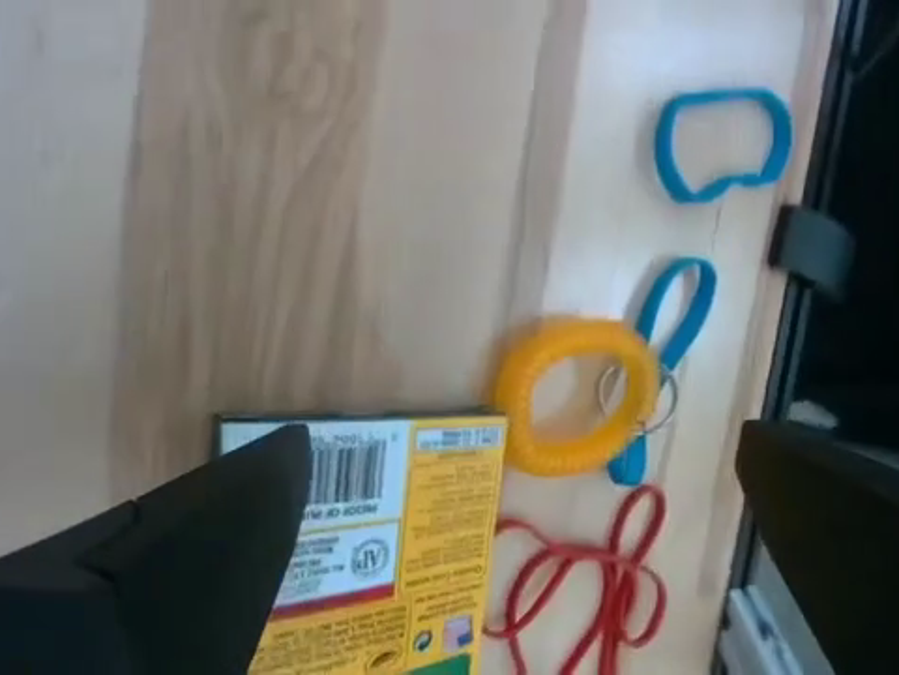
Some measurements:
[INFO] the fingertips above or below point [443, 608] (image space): above
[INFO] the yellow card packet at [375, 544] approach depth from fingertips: 19 millimeters
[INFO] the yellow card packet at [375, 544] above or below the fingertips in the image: below
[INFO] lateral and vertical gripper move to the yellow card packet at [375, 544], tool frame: left 34 millimeters, then down 36 millimeters
